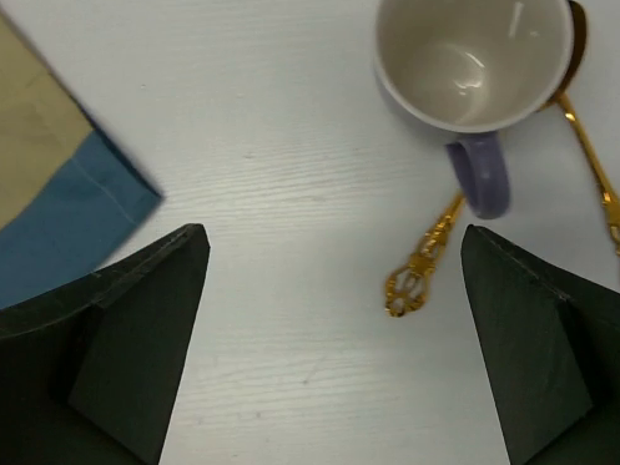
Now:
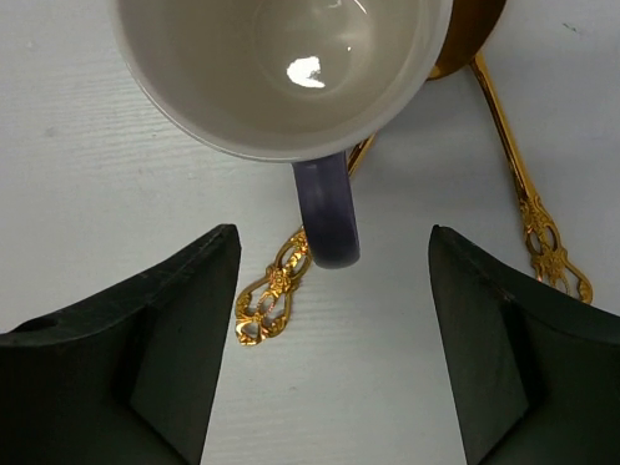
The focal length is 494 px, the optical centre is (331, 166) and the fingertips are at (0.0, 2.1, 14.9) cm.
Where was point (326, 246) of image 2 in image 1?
[488, 201]
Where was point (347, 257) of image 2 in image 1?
[502, 211]
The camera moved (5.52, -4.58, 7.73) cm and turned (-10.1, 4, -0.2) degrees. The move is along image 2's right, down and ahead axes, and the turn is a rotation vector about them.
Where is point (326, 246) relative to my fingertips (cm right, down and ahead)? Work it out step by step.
Same point in image 1: (488, 201)
Lens distortion: small
With the camera's turn undone = (488, 201) rotated by (10.1, -4, 0.2) degrees = (451, 114)
Disparity in y = 114 - 246 = -132 px
Pixels from centre = 114 - 166 = -52 px
Depth = (focal length * move down - pixels from centre * move ahead) / disparity = (494 * (-4.58) - (-52) * 7.73) / (-132) = (-2262.52 - (-401.96)) / (-132) = -1860.56 / (-132) = 14.1 cm
Right of the camera = (x - centre x) * depth / focal length = (326 - 331) * 14.1 / 494 = -0.1 cm
Down from the camera = (y - centre y) * depth / focal length = (246 - 166) * 14.1 / 494 = 2.3 cm
Offset = (right, down, depth) - fingertips = (-0.1, 2.3, 14.1) - (0.0, 2.1, 14.9) = (-0.1, 0.2, -0.8) cm
Between the fingers? yes
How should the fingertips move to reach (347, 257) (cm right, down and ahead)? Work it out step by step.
Same point in image 1: (502, 211)
Lens distortion: small
With the camera's turn undone = (502, 211) rotated by (10.1, -4, 0.2) degrees = (464, 124)
Disparity in y = 124 - 257 = -133 px
Pixels from centre = 124 - 166 = -42 px
Depth = (focal length * move down - pixels from centre * move ahead) / disparity = (494 * (-4.58) - (-42) * 7.73) / (-133) = (-2262.52 - (-324.66)) / (-133) = -1937.86 / (-133) = 14.6 cm
Right of the camera = (x - centre x) * depth / focal length = (347 - 331) * 14.6 / 494 = 0.5 cm
Down from the camera = (y - centre y) * depth / focal length = (257 - 166) * 14.6 / 494 = 2.7 cm
Offset = (right, down, depth) - fingertips = (0.5, 2.7, 14.6) - (0.0, 2.1, 14.9) = (0.5, 0.6, -0.3) cm
Between the fingers? yes
